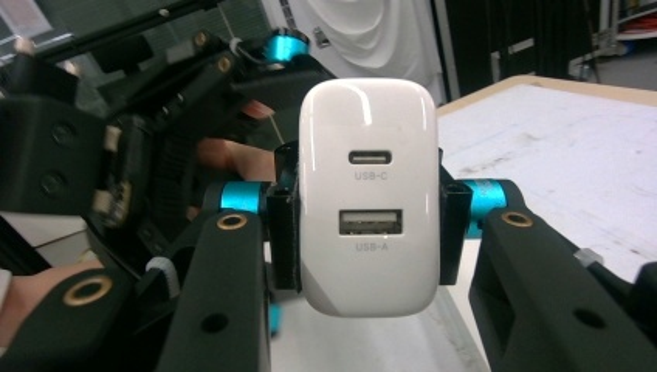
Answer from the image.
What is the distance between the white charger at [369, 194] and the spot at [157, 289], measured point to point? No need to be exact. Not visible? Then just say "n/a". 52 millimetres
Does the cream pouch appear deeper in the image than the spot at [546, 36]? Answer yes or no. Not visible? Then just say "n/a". n/a
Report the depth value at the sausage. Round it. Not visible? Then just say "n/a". n/a
